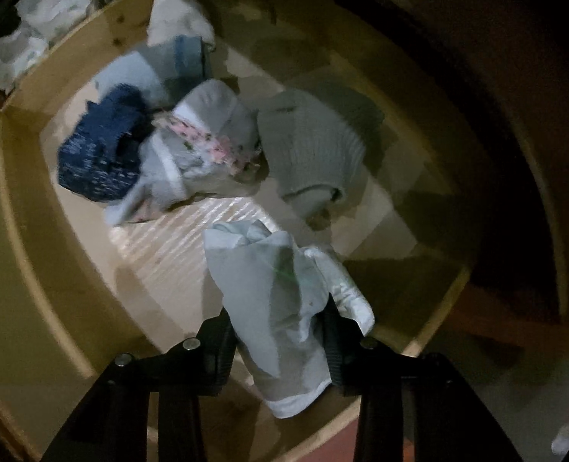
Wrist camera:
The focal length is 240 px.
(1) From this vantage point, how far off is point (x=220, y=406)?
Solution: 14 cm.
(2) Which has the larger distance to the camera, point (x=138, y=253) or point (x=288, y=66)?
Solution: Point (x=288, y=66).
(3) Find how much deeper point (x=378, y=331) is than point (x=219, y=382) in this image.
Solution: 6 cm.
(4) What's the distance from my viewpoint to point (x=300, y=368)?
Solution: 10 cm.
